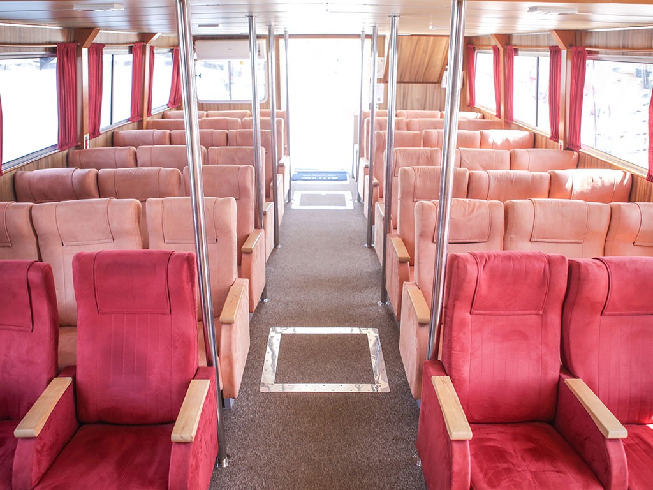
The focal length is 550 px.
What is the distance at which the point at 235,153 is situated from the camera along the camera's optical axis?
5.00m

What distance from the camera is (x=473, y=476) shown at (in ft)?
6.62

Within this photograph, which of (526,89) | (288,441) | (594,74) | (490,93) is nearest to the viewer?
(288,441)

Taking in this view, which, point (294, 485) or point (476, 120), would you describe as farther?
point (476, 120)

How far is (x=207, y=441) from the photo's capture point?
2260 millimetres

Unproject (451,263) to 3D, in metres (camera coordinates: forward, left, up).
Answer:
(2.25, -0.51, -0.08)

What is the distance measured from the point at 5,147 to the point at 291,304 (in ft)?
8.81

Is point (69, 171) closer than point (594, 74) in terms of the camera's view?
Yes

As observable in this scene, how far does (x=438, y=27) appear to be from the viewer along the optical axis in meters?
5.79

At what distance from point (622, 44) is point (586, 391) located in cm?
363

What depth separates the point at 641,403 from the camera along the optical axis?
233cm

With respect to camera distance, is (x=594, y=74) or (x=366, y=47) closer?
(x=594, y=74)

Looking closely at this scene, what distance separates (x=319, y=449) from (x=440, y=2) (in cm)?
264

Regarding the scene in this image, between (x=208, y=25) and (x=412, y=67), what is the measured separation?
5.16m

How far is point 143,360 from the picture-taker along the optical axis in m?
2.27

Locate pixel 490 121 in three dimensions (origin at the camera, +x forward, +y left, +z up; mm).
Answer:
(7395, -2199, 1653)

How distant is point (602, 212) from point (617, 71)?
232cm

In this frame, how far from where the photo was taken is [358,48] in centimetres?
984

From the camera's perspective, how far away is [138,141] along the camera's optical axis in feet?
20.7

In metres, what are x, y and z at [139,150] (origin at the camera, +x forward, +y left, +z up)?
(5.10, 1.73, 0.87)

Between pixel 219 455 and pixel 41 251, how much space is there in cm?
155

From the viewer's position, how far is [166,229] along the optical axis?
320cm

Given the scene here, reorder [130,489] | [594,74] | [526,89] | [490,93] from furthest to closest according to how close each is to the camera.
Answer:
[490,93] → [526,89] → [594,74] → [130,489]
